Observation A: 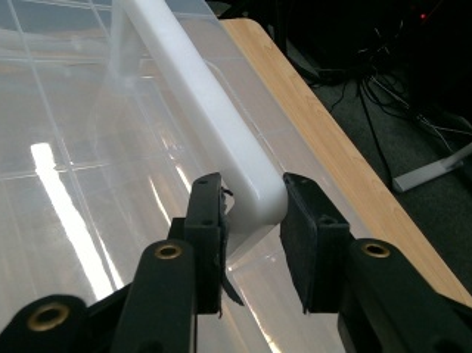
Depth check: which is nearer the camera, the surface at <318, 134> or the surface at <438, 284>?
The surface at <438, 284>
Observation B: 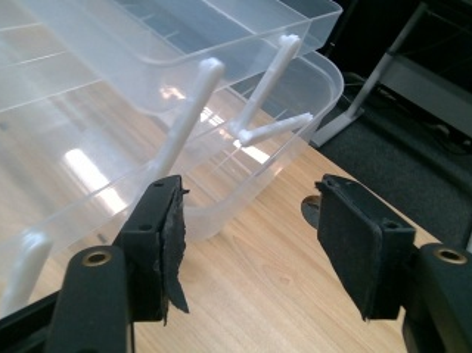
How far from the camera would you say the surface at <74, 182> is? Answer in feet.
About 1.0 feet
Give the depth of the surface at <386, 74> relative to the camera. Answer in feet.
About 4.8 feet
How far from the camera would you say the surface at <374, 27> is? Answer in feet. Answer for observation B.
About 5.5 feet
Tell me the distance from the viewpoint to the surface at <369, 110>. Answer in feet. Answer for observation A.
About 5.4 feet
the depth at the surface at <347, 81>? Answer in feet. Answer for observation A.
About 5.5 feet
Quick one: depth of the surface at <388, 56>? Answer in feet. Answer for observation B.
About 4.6 feet
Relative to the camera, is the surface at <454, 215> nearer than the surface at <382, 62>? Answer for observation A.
Yes
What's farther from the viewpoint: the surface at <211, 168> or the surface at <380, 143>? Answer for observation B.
The surface at <380, 143>
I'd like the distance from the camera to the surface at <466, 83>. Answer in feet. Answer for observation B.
About 4.9 feet
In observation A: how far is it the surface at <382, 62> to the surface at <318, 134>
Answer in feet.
About 5.1 feet
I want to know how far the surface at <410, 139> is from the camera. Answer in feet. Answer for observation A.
About 5.3 feet
